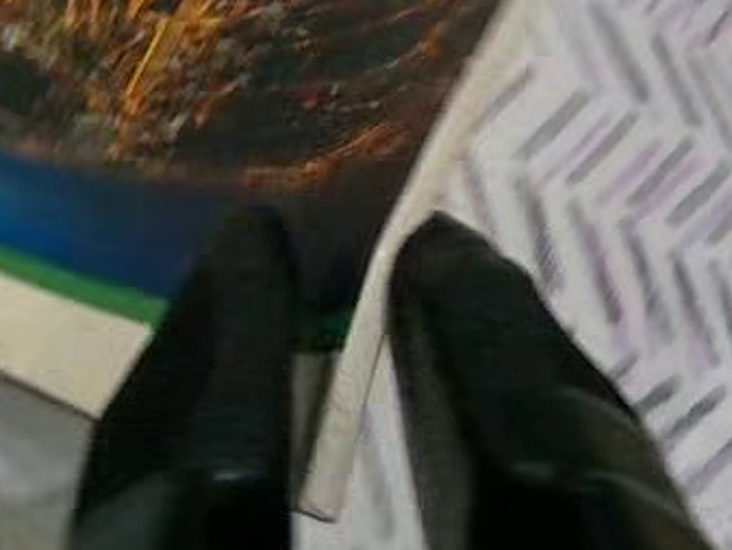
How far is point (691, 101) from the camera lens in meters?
0.28

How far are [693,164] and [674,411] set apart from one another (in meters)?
0.08

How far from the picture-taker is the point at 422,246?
9.4 centimetres

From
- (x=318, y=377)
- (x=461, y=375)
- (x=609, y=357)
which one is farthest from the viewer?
(x=609, y=357)

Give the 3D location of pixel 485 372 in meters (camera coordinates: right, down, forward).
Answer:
(0.010, 0.008, 0.075)

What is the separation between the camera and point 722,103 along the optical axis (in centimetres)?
28.9

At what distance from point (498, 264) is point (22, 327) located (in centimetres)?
10.1

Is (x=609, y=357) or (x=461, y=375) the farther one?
(x=609, y=357)

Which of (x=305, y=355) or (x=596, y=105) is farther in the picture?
(x=596, y=105)

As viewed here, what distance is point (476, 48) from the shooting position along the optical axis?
115mm

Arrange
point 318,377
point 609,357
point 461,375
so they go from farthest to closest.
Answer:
point 609,357, point 318,377, point 461,375

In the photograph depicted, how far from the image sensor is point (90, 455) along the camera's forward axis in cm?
7.5

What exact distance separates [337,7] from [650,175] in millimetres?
152

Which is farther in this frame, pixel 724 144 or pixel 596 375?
pixel 724 144

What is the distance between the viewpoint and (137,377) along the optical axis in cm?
7.7

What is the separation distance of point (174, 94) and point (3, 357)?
5.7 centimetres

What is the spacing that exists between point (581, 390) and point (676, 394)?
190 millimetres

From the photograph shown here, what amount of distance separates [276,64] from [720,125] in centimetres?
18.6

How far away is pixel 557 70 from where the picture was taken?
26.8 cm

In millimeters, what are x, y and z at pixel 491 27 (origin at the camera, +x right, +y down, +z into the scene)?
(16, -32, 115)

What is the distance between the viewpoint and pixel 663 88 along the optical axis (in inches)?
11.08

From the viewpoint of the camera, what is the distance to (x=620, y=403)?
0.253 feet

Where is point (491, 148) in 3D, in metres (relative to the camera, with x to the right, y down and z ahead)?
(0.035, -0.036, 0.251)
